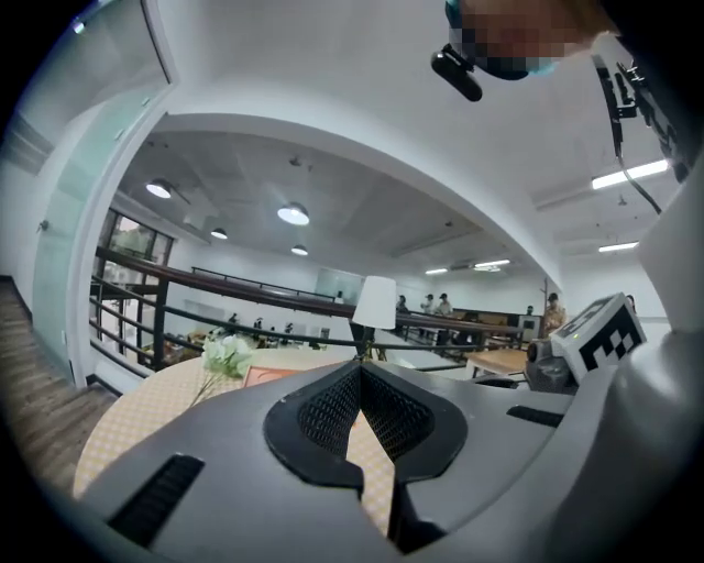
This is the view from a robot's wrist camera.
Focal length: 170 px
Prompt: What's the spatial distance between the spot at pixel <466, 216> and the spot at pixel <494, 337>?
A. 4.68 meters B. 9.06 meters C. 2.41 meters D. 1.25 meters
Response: C.

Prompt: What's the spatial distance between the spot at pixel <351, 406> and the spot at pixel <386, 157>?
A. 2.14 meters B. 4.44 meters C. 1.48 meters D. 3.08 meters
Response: C.

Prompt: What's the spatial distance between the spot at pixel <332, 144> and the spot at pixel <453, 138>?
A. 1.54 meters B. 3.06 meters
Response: A.

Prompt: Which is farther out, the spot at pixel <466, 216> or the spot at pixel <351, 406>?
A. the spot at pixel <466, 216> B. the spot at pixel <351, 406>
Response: A.

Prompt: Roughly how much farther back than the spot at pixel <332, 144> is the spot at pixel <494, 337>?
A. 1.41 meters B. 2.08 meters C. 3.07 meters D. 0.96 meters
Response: A.

